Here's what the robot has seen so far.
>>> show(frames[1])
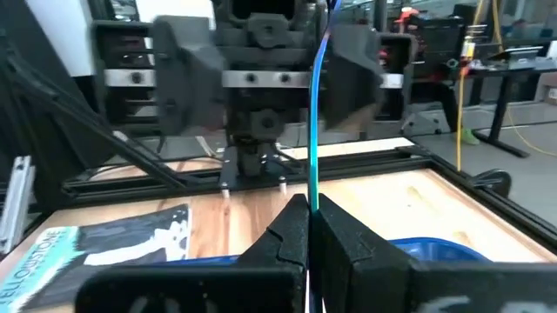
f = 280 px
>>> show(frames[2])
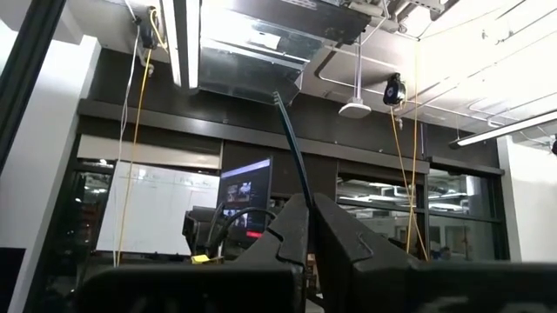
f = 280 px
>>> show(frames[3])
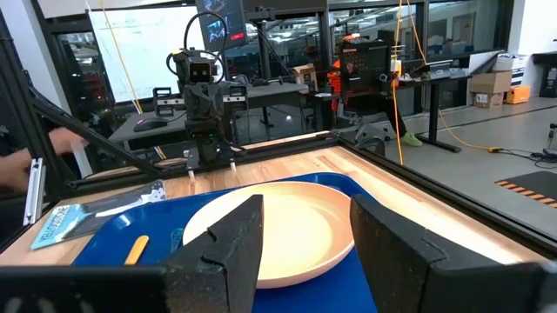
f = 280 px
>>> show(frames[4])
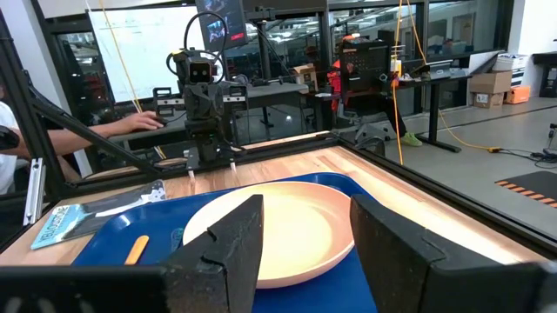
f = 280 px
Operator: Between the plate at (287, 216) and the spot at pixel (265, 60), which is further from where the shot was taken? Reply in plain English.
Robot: Out of the spot at pixel (265, 60) and the plate at (287, 216), the one further from the camera is the spot at pixel (265, 60).
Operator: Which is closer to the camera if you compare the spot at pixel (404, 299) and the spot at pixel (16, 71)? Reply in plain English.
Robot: In the depth comparison of the spot at pixel (404, 299) and the spot at pixel (16, 71), the closer one is the spot at pixel (404, 299).
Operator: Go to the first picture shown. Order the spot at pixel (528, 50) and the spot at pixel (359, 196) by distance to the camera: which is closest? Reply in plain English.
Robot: Of the spot at pixel (528, 50) and the spot at pixel (359, 196), the shallower in depth is the spot at pixel (359, 196).
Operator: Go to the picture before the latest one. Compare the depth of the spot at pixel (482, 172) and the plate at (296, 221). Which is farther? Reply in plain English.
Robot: For the spot at pixel (482, 172) versus the plate at (296, 221), the deeper object is the spot at pixel (482, 172).
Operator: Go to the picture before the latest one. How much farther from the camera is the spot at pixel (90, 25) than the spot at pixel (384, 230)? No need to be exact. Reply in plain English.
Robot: From the camera, the spot at pixel (90, 25) is more distant than the spot at pixel (384, 230) by 2.86 m.
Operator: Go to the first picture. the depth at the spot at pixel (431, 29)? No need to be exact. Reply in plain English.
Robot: Along the camera's viewing axis, the spot at pixel (431, 29) is 1.91 m out.
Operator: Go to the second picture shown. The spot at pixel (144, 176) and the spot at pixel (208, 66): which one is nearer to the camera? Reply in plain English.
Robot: The nearer to the camera, of the spot at pixel (144, 176) and the spot at pixel (208, 66), is the spot at pixel (208, 66).
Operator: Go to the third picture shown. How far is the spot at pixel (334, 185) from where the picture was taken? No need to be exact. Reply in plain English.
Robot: The distance from the camera to the spot at pixel (334, 185) is 0.55 m.
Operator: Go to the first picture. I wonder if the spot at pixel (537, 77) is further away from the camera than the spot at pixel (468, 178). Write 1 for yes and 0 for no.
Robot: 1
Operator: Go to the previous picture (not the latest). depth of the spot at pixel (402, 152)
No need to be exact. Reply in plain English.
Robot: Along the camera's viewing axis, the spot at pixel (402, 152) is 3.02 m out.
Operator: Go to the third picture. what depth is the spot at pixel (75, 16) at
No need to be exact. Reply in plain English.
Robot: The depth of the spot at pixel (75, 16) is 2.94 m.
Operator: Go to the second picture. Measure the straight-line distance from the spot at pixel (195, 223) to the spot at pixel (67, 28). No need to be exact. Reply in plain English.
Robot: The spot at pixel (67, 28) lies at a distance from the spot at pixel (195, 223) of about 3.37 m.
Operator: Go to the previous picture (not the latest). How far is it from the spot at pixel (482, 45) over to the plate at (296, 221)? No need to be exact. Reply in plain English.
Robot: The segment joining the spot at pixel (482, 45) and the plate at (296, 221) has a length of 5.42 m.
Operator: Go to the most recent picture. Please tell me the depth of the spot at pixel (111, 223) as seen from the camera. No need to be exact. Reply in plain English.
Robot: Relative to the camera, the spot at pixel (111, 223) sits at a depth of 0.47 m.
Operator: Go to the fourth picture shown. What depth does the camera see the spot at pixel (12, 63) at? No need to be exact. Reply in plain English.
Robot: The spot at pixel (12, 63) appears at a camera distance of 0.56 m.
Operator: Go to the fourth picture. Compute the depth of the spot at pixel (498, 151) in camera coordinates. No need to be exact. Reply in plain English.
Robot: The spot at pixel (498, 151) appears at a camera distance of 2.74 m.
